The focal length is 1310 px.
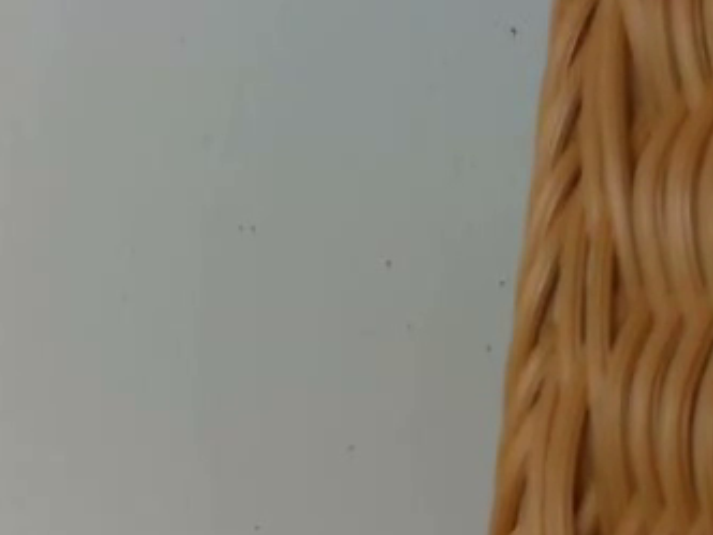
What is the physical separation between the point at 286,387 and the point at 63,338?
0.159ft

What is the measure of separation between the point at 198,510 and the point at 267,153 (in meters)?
0.08

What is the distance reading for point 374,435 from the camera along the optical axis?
0.922 ft

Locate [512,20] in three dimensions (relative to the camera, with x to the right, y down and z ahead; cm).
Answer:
(3.6, -5.8, 31.4)

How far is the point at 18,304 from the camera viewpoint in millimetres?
251

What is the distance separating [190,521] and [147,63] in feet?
0.31

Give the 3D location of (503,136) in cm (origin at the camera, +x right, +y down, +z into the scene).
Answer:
(3.4, -3.0, 30.8)

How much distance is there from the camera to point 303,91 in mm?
286

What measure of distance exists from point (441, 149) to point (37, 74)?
0.09m

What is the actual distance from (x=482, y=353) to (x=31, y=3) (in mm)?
122

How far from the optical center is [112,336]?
0.846ft

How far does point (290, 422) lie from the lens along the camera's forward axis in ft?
0.89

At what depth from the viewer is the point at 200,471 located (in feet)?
0.86

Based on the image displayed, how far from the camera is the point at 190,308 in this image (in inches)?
10.48

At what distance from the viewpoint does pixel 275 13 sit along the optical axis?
286 mm

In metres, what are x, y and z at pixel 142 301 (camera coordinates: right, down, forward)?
(-0.043, 0.007, 0.262)

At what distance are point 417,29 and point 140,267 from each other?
87mm

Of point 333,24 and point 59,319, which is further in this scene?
point 333,24

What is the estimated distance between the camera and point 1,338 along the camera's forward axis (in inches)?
9.76
